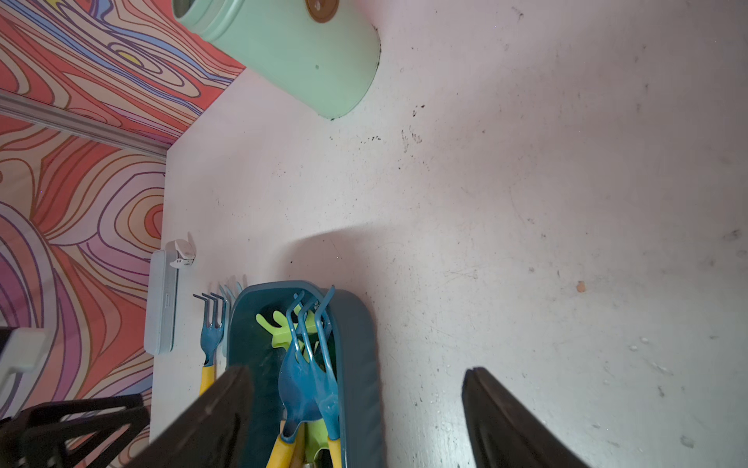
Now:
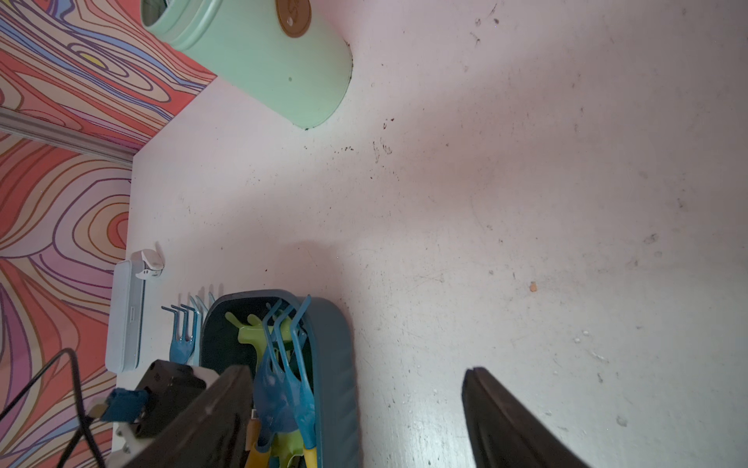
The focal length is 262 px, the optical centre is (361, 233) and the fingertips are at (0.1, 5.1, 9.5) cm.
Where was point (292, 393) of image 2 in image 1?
[316, 384]
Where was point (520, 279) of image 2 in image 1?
[566, 278]
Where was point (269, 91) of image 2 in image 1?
[295, 80]
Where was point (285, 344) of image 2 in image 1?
[309, 335]
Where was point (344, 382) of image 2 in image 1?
[367, 375]
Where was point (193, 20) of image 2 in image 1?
[222, 9]
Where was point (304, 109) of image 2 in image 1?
[330, 99]
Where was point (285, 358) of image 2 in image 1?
[309, 349]
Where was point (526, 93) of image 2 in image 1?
[577, 71]
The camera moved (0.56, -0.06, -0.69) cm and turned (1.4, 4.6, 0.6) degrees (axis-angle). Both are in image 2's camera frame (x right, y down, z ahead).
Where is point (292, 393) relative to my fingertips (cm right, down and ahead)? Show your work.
In image 1: (316, 384)
Lens distortion: small
Corrected for the turn = (316, 384) rotated by (-1.4, -4.6, -0.6) degrees = (295, 396)
Parallax in x = 295 - 292 = 3 px, too small to triangulate
Depth by eye ≈ 22.7 cm
Right of the camera ≈ -6.0 cm
Down from the camera ≈ 12.9 cm
Offset = (right, down, depth) - fingertips = (-6.0, 12.9, 22.7) - (0.1, 5.1, 9.5) = (-6.1, 7.8, 13.2) cm
Between the fingers? no
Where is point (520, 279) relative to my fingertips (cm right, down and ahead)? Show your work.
In image 1: (566, 278)
Lens distortion: small
Corrected for the turn = (566, 278) rotated by (-1.4, -4.6, -0.6) degrees = (535, 280)
Parallax in x = 535 - 520 = 15 px
Pixels from centre = 535 - 361 = 174 px
Depth = (focal length · move right - pixels from centre · move ahead) / parallax = (262 · 0.56 - 174 · (-0.69)) / 15 = (146.72 - (-120.06)) / 15 = 266.78 / 15 = 17.8 cm
Right of the camera ≈ 10.8 cm
Down from the camera ≈ 2.9 cm
Offset = (right, down, depth) - fingertips = (10.8, 2.9, 17.8) - (0.1, 5.1, 9.5) = (10.7, -2.2, 8.3) cm
Between the fingers? no
